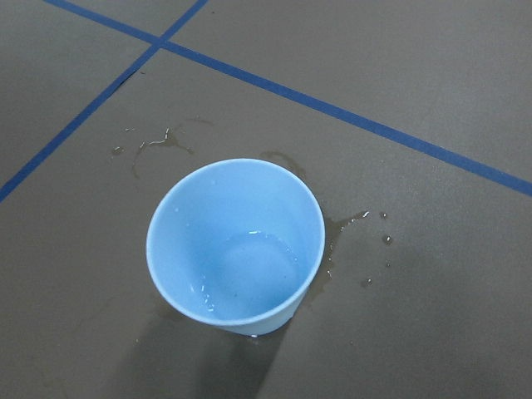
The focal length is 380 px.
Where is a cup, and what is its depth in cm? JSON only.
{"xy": [235, 241], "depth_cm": 23.9}
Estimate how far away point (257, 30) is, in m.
0.35
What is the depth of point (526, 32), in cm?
32.1
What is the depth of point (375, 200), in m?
0.26
